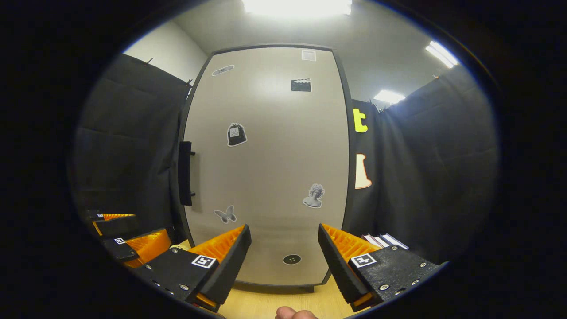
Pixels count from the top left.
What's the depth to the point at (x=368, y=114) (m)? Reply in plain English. The distance from the camera to the point at (x=368, y=114) is 1.005 meters.
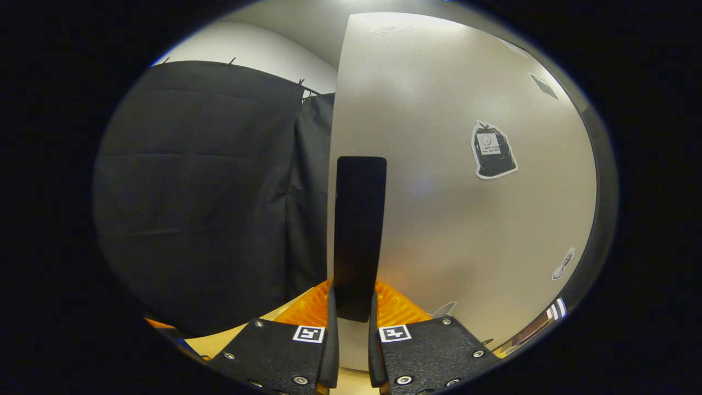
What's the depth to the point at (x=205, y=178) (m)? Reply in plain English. The distance from the camera to the point at (x=205, y=178) is 0.548 meters.
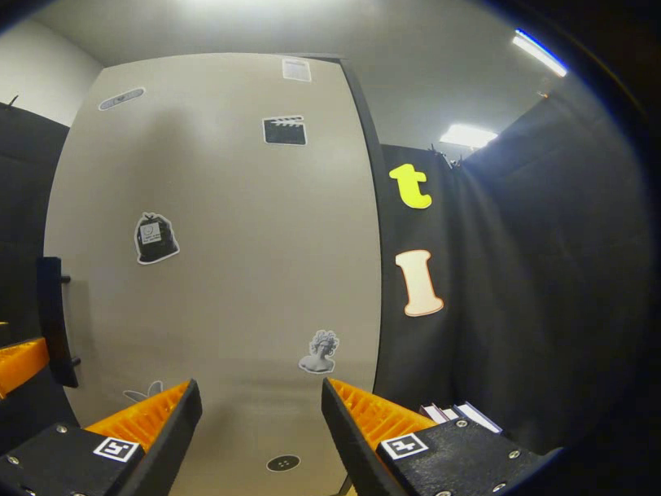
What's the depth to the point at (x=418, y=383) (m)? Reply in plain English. The distance from the camera to the point at (x=418, y=383) is 0.813 meters.
